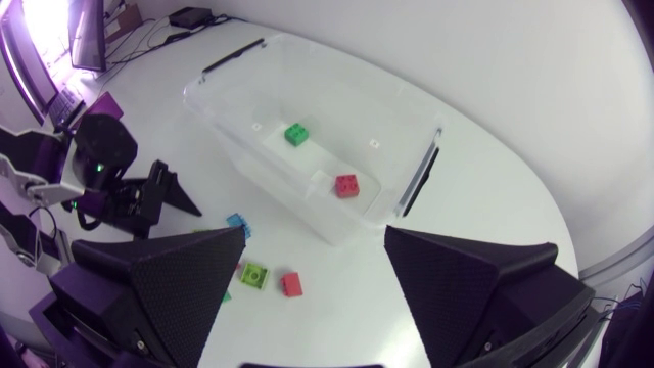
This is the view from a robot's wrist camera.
Input: distance from camera to point (308, 127)?
Output: 41.3 cm
Input: distance from camera to point (155, 211)?
Output: 19.4 cm
Input: distance from camera to point (411, 81)?
Output: 57.2 cm
Input: distance from camera to point (327, 314)?
Output: 27.7 cm
Input: distance from camera to point (275, 201)?
Output: 36.3 cm
Input: distance from camera to point (204, 332)?
Output: 6.2 cm
